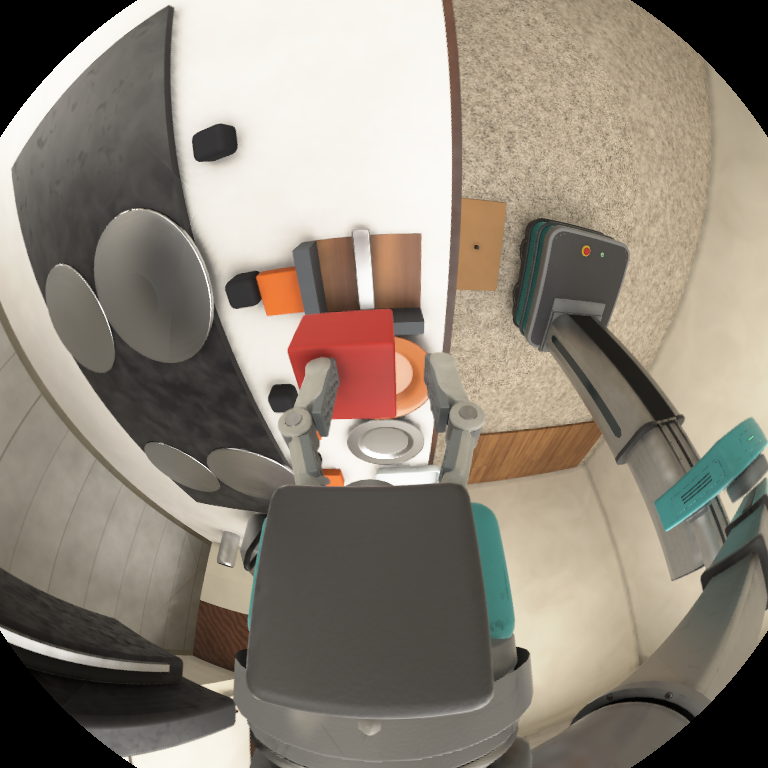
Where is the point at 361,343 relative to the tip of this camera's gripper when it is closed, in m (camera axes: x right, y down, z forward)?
(-0.009, -0.016, 0.000)

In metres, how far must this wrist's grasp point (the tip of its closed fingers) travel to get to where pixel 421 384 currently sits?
0.245

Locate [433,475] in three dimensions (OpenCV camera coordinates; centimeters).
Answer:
(10.5, 19.3, 55.3)

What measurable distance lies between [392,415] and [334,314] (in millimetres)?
63

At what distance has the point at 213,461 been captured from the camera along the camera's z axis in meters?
0.499

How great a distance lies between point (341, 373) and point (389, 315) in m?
0.039

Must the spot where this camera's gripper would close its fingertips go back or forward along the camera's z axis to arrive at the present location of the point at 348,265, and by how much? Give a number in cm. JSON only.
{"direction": "forward", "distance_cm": 14.7}

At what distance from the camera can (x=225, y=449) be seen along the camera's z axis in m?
0.466

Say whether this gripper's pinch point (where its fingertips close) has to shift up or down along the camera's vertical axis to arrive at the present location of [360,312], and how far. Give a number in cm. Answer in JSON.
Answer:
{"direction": "up", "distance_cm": 3.6}

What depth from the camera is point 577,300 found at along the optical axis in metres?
0.948

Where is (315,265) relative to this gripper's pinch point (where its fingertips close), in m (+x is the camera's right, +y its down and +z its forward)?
(-0.066, -0.115, 0.127)

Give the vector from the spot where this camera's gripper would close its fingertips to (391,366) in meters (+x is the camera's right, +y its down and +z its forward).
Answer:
(0.005, -0.007, 0.007)

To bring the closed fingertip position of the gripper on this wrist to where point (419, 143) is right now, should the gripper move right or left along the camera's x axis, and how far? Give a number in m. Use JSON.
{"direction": "right", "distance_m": 0.034}

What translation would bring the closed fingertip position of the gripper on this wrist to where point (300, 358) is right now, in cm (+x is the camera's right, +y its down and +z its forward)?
(-3.7, -1.0, 0.3)

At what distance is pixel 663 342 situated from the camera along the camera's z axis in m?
1.351

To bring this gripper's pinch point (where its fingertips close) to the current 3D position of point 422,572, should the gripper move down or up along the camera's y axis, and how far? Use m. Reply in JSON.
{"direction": "down", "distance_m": 0.025}

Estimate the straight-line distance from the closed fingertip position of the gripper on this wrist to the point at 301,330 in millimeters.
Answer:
49

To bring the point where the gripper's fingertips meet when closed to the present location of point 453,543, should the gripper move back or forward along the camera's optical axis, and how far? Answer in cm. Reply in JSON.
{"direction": "back", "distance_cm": 8.9}

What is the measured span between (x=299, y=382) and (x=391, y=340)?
0.166ft

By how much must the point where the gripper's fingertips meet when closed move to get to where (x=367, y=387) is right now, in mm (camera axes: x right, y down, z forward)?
(-7, 3, 15)
